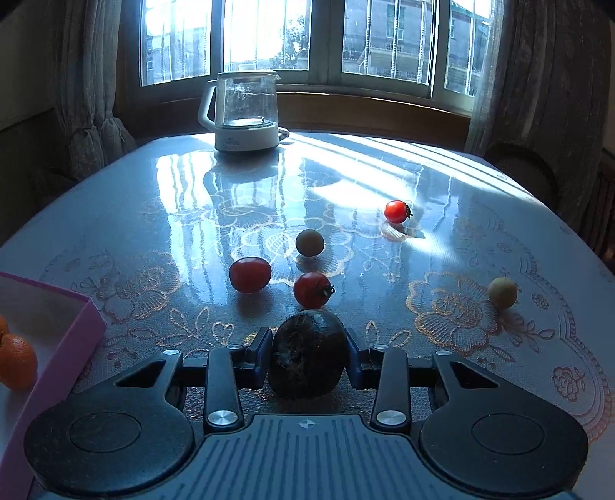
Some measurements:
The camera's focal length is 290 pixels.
Seen from the camera, the spot at column 333, row 259 lies at a depth of 247 mm.
Seen from the camera, the spot at column 169, row 371 lies at a depth of 78 mm.
Seen from the camera, the spot at column 270, row 125 lies at a depth of 494 mm.
Seen from the camera, the spot at column 368, row 367 lies at a depth of 97 mm.
